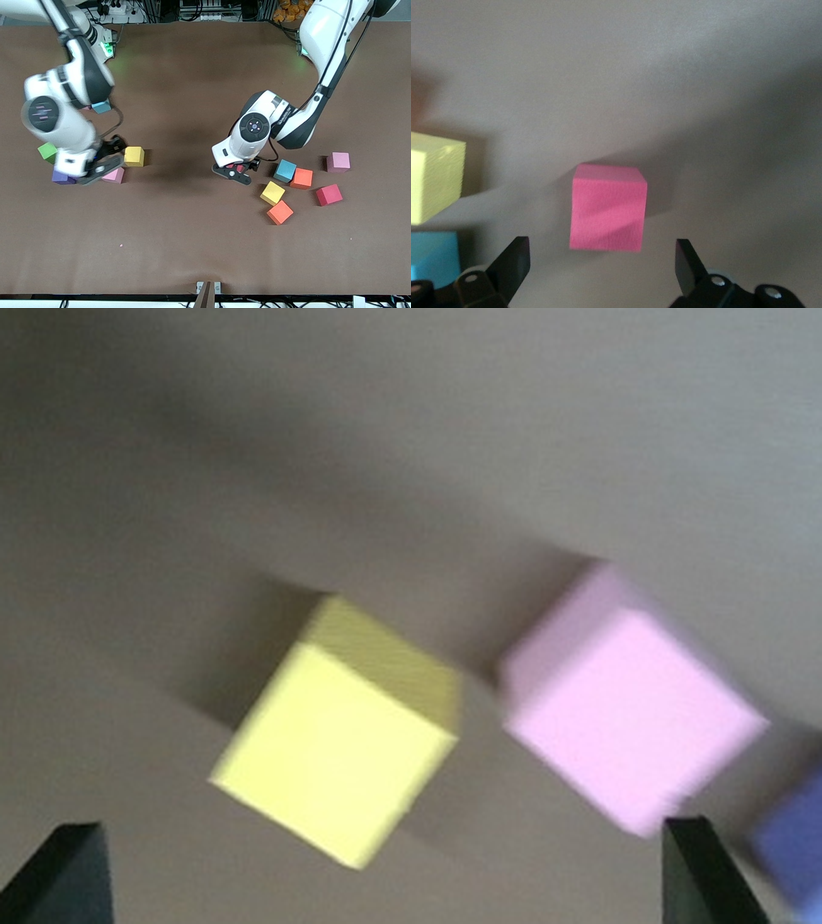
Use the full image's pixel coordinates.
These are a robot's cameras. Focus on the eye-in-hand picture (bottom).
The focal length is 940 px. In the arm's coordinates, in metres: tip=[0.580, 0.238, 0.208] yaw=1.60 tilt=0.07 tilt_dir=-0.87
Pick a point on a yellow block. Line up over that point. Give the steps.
Yellow block: pixel (340, 728)
Where the gripper would land: (448, 554)
Offset right in the picture ≈ -0.034 m
Offset up in the picture ≈ -0.047 m
Picture right, in the arm's axes = (cos(yaw), sin(yaw)) = (cos(1.60), sin(1.60)) = (-0.029, 1.000)
Picture up, in the arm's axes = (-sin(yaw), cos(yaw)) = (-1.000, -0.029)
Move = offset right × picture right + offset up × picture up = -0.034 × (-0.029, 1.000) + (-0.047) × (-1.000, -0.029) = (0.048, -0.033) m
New position = tip + move = (0.580, 0.238) + (0.048, -0.033) = (0.628, 0.205) m
Distance to move = √(0.048² + (-0.033)²) = 0.058 m
Lined up before moving (within 0.02 m)? 0.058 ≥ 0.02, so no
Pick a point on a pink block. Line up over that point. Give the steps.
Pink block: pixel (633, 699)
Where the gripper would land: (448, 554)
Offset right in the picture ≈ 0.065 m
Offset up in the picture ≈ -0.034 m
Picture right, in the arm's axes = (cos(yaw), sin(yaw)) = (cos(1.60), sin(1.60)) = (-0.029, 1.000)
Picture up, in the arm's axes = (-sin(yaw), cos(yaw)) = (-1.000, -0.029)
Move = offset right × picture right + offset up × picture up = 0.065 × (-0.029, 1.000) + (-0.034) × (-1.000, -0.029) = (0.032, 0.066) m
New position = tip + move = (0.580, 0.238) + (0.032, 0.066) = (0.612, 0.304) m
Distance to move = √(0.032² + 0.066²) = 0.073 m
Lined up before moving (within 0.02 m)? 0.073 ≥ 0.02, so no
